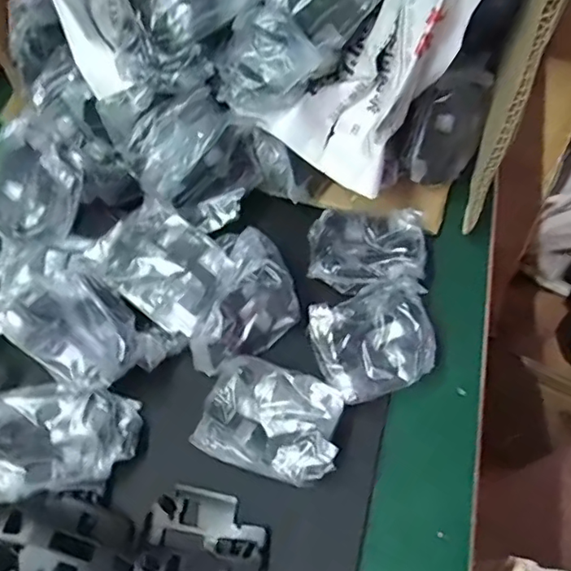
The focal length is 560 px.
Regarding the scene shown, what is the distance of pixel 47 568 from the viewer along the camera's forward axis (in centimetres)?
27.7

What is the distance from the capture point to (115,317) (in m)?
0.315

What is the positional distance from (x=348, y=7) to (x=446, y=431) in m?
0.256

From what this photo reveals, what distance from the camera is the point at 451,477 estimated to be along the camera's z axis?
0.345 meters

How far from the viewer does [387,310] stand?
1.115 feet

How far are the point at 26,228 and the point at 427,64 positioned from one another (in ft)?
0.792

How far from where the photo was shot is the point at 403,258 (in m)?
0.355

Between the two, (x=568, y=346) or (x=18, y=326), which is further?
(x=568, y=346)

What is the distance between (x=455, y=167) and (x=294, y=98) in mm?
119

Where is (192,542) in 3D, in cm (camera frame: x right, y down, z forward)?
(-5.1, 14.1, 31.0)

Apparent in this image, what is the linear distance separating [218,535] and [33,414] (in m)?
0.124

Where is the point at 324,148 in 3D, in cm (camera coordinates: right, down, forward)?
(2.4, -8.5, 34.9)

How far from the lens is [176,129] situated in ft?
1.136

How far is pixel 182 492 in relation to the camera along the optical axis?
31.8 centimetres

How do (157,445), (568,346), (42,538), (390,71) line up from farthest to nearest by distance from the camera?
1. (568,346)
2. (157,445)
3. (390,71)
4. (42,538)

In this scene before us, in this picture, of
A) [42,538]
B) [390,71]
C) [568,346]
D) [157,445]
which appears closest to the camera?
[42,538]

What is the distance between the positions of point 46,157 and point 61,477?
175 mm

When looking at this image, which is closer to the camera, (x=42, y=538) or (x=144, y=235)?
(x=42, y=538)

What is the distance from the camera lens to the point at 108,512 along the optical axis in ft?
1.021

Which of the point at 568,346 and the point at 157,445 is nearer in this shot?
the point at 157,445

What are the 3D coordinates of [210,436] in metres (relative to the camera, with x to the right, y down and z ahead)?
(-0.041, 0.082, 0.307)

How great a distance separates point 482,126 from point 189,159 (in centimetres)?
19.1

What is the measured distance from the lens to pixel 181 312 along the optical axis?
315 mm
